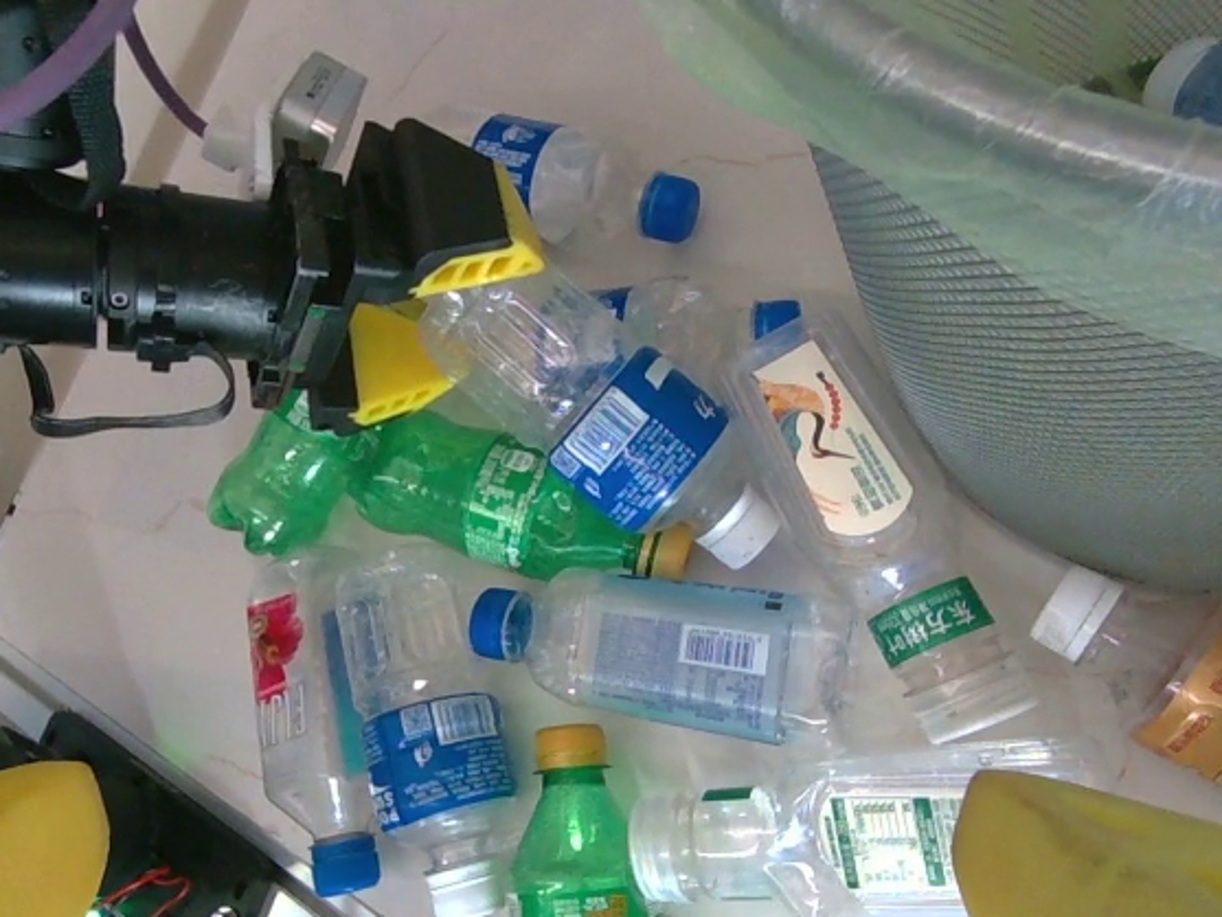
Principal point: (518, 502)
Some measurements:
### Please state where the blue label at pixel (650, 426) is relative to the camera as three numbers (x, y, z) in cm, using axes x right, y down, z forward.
(4.9, -2.8, 31.8)

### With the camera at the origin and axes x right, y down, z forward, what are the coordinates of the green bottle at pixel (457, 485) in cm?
(-2.7, -0.7, 38.6)

